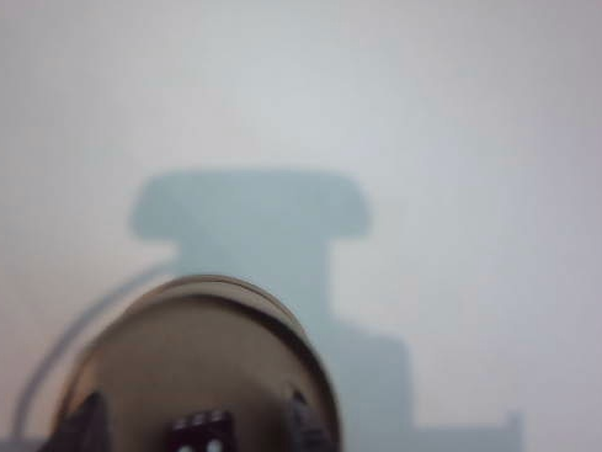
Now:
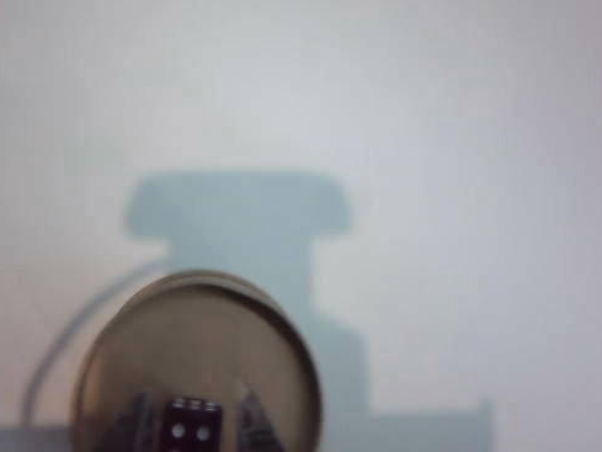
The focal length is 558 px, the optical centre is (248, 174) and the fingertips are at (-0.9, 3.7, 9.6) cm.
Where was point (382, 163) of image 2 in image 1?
[402, 164]
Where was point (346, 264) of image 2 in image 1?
[365, 270]
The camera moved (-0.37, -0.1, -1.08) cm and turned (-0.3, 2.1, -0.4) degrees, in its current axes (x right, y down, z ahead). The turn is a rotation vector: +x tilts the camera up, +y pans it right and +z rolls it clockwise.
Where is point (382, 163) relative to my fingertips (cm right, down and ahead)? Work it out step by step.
Match in image 1: (402, 164)
Lens distortion: small
Corrected for the turn = (402, 164) rotated by (0.3, -2.1, 0.4) degrees = (380, 162)
Disparity in x = 380 − 382 = -2 px, too small to triangulate
Depth ≈ 23.4 cm
Right of the camera = (x − centre x) × depth / focal length = (382 − 248) × 23.4 / 558 = 5.6 cm
Down from the camera = (y − centre y) × depth / focal length = (163 − 174) × 23.4 / 558 = -0.5 cm
From the fingertips = (right, down, depth) − fingertips = (5.6, -0.5, 23.4) − (-0.9, 3.7, 9.6) = (6.5, -4.2, 13.8) cm
Would the fingertips close on that exact spot? no
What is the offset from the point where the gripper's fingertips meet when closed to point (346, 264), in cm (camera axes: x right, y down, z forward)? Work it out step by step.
Match in image 1: (365, 270)
Lens distortion: small
Corrected for the turn = (365, 270) rotated by (0.3, -2.1, 0.4) degrees = (343, 267)
Disparity in x = 343 − 346 = -3 px, too small to triangulate
Depth ≈ 22.3 cm
Right of the camera = (x − centre x) × depth / focal length = (346 − 248) × 22.3 / 558 = 3.9 cm
Down from the camera = (y − centre y) × depth / focal length = (264 − 174) × 22.3 / 558 = 3.6 cm
From the fingertips = (right, down, depth) − fingertips = (3.9, 3.6, 22.3) − (-0.9, 3.7, 9.6) = (4.8, -0.1, 12.7) cm
Would the fingertips close on that exact spot? no
